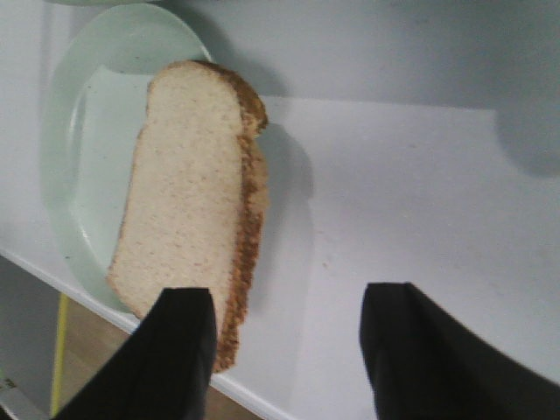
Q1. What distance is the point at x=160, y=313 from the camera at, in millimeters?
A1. About 97 millimeters.

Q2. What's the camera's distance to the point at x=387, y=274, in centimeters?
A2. About 19 centimeters.

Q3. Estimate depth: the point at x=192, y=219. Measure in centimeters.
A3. About 21 centimeters.

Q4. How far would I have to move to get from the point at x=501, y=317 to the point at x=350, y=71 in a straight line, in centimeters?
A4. About 12 centimeters.

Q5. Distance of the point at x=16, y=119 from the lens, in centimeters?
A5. About 38 centimeters.

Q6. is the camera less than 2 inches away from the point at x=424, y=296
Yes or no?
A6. No.

